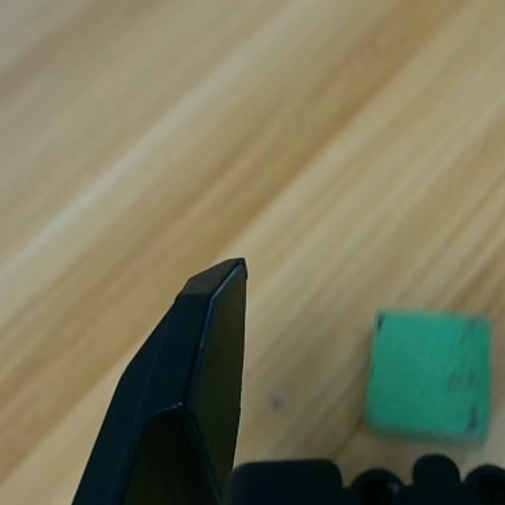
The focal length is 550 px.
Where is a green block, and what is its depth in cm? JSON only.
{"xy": [430, 365], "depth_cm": 20.7}
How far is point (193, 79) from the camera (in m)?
0.319
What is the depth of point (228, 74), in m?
0.319
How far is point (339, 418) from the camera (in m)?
0.215
